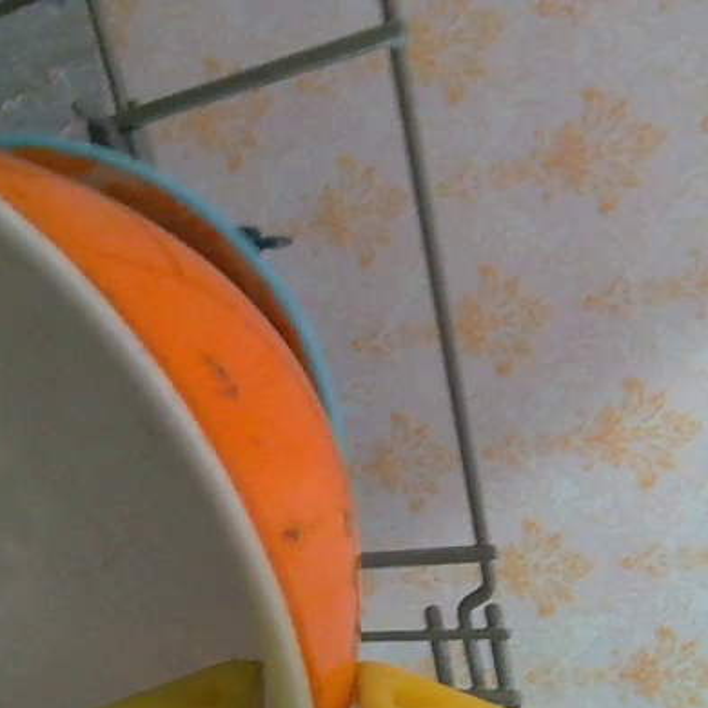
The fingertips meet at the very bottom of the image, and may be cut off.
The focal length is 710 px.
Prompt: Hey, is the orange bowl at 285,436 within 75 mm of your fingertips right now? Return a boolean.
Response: True

